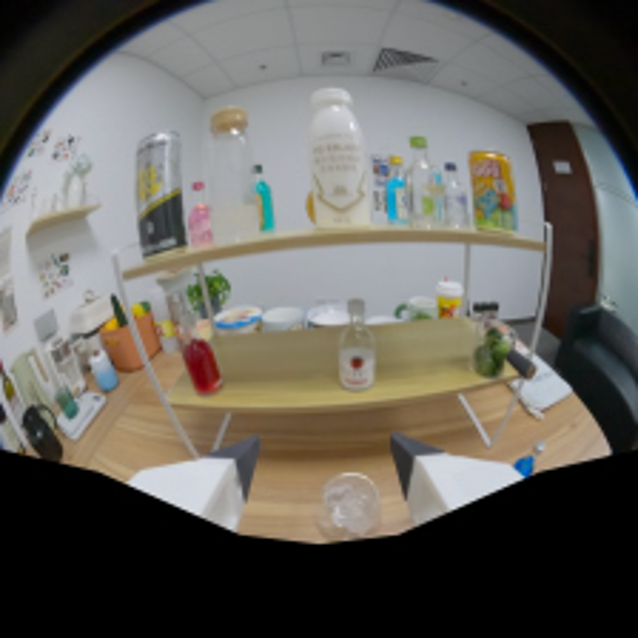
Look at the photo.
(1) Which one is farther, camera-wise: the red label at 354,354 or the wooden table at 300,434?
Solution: The wooden table is further.
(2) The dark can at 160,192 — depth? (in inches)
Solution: 7.2 in or so.
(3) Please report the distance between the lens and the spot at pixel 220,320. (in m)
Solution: Its depth is about 0.665 m.
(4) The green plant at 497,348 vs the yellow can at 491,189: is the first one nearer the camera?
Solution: no
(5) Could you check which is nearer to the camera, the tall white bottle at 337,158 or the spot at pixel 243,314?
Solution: The tall white bottle at 337,158, it seems.
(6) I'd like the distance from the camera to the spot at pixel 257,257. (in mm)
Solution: I'd estimate 2017 mm.
